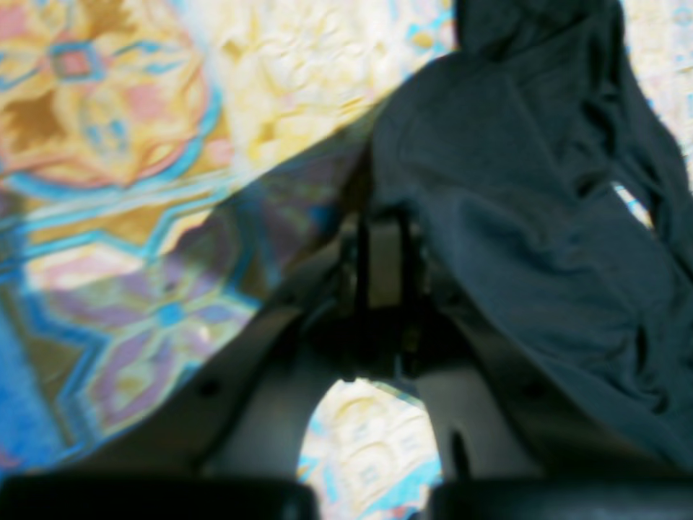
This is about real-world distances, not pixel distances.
As the crow flies, point (258, 386) to point (507, 76) is 23.3 cm.
As the crow flies, point (92, 167) to point (53, 436) is 9.0 cm.
As the crow flies, point (305, 473) to point (456, 195) is 15.7 cm.
